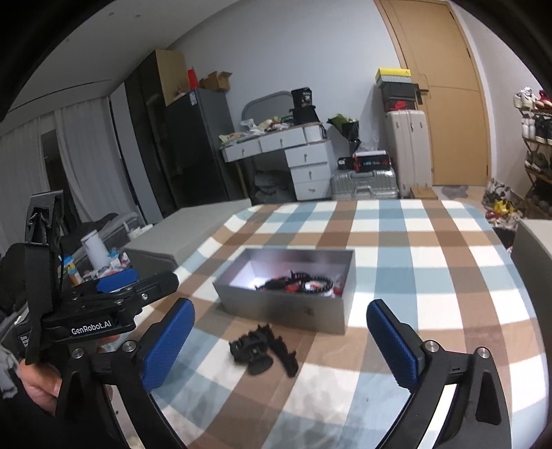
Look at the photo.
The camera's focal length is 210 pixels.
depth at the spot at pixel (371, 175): 1.29 m.
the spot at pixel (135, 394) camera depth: 0.04 m.
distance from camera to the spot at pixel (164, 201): 2.54 m.
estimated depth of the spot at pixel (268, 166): 2.22 m.
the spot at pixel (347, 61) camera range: 1.41 m.
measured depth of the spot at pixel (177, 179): 2.26 m.
